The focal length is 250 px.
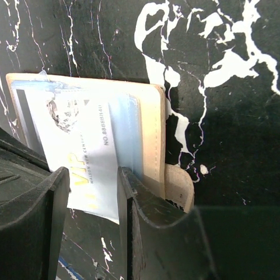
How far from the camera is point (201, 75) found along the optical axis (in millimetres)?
102

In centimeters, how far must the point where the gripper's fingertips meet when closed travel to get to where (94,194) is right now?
3.4

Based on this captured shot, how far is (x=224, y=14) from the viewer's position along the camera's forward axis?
0.291 ft

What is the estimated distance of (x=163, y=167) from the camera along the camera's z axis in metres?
0.127

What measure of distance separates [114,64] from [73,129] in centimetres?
5.2

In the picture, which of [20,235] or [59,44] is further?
[59,44]

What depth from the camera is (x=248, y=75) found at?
0.300 feet

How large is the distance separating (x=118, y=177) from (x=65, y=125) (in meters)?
0.051

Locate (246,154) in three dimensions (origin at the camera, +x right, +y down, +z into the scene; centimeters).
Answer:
(4.0, 0.6, 10.3)

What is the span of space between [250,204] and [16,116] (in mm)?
223

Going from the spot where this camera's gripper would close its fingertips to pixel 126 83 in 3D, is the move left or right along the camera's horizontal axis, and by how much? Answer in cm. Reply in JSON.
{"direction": "right", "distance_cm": 2.2}

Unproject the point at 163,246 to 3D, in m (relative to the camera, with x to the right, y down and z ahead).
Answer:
(0.004, 0.021, 0.050)

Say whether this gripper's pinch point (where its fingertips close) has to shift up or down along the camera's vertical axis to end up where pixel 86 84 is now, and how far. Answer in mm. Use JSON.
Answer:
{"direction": "up", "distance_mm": 51}

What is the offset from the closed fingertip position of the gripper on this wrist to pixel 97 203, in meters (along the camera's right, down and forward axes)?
(-0.002, 0.026, 0.030)

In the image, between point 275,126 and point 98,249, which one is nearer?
point 275,126

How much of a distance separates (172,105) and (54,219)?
2.89 inches

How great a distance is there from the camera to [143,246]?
0.221 feet

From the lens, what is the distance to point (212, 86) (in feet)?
0.332

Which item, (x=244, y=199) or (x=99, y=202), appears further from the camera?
(x=99, y=202)

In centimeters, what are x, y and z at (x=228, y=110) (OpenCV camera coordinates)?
(3.3, -1.1, 10.1)

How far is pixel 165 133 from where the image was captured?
12.1 centimetres

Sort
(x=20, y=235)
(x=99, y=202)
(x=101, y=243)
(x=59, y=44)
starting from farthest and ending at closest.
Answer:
(x=101, y=243), (x=99, y=202), (x=59, y=44), (x=20, y=235)

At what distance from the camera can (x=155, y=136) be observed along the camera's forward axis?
0.121m

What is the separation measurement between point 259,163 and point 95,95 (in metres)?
0.084

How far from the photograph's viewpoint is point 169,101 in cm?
11.6

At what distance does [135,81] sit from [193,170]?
51 mm

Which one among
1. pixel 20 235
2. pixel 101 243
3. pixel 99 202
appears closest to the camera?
pixel 20 235
